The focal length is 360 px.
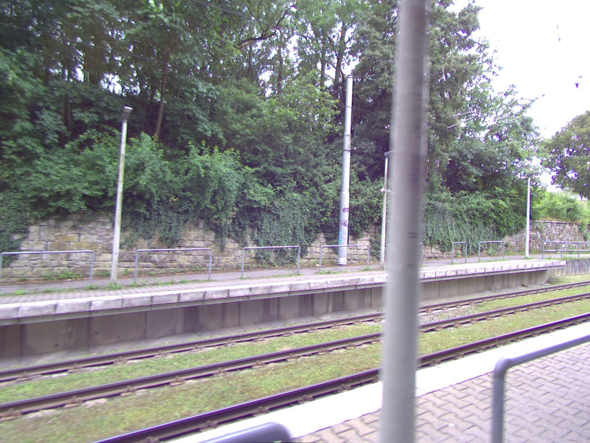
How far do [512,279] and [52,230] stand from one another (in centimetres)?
1851

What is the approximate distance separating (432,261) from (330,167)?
5900 millimetres

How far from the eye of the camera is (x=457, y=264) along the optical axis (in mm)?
14408

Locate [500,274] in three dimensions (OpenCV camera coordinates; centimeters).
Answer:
(921, 228, 1656)

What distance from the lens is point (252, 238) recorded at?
1339 centimetres

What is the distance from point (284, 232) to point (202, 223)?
10.5 ft

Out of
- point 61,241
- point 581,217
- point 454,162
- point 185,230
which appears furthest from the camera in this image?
point 581,217

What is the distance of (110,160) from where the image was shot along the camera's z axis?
36.4 feet

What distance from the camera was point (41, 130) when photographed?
1019cm

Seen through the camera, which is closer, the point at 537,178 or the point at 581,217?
the point at 537,178

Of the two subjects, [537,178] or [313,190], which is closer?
[313,190]

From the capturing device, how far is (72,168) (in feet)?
34.5

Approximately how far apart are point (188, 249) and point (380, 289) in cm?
661

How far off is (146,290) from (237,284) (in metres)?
2.26

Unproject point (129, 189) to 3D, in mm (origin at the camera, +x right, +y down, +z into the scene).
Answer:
(-5055, -938, 10950)

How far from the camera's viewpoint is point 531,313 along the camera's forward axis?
1094 cm

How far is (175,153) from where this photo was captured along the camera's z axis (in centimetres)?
1301

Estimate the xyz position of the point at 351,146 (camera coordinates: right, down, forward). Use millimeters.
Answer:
(2738, -3527, 17781)

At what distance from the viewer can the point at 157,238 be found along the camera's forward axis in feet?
38.1

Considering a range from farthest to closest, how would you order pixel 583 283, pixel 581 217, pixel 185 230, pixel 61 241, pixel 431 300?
pixel 581 217 > pixel 583 283 > pixel 431 300 > pixel 185 230 > pixel 61 241

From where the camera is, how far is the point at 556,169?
41.9 meters

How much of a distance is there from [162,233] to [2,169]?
182 inches

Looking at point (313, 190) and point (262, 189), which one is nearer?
point (262, 189)
